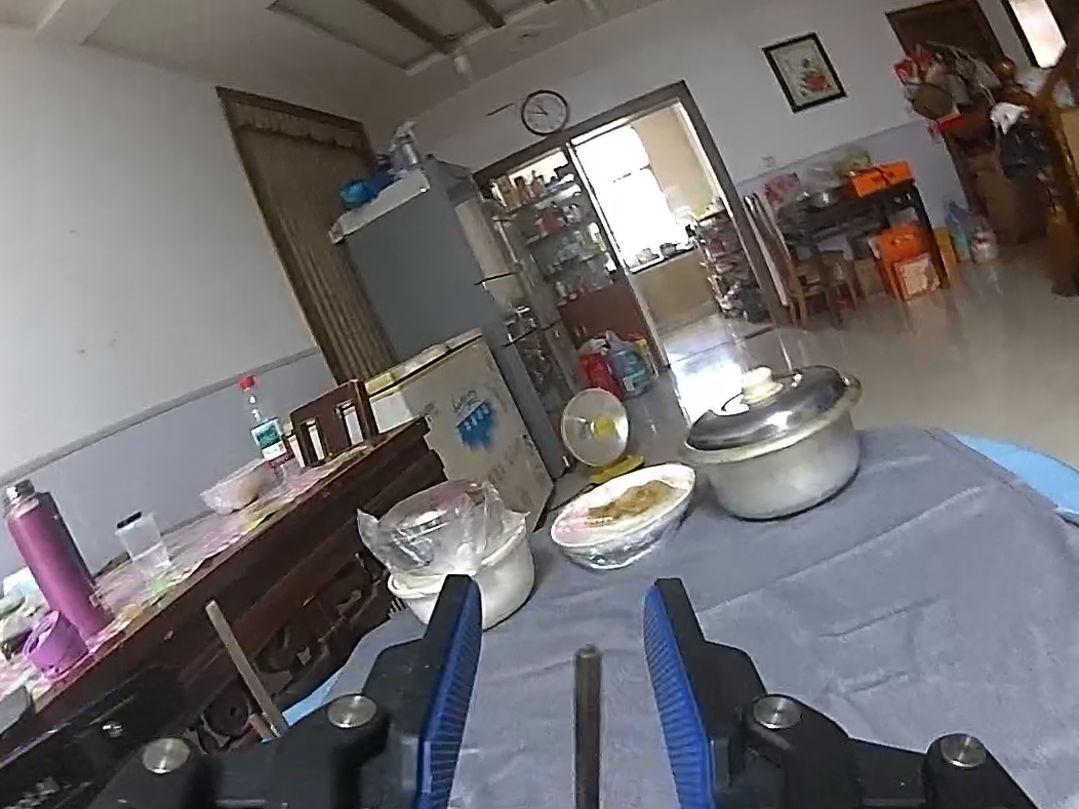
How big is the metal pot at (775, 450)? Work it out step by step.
True size ≈ 16.2 cm
Edges: (771, 370), (771, 518)
Apparent size = 518 − 370 = 148 px
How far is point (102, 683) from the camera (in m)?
0.448
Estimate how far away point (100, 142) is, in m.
1.716
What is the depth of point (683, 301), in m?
5.145
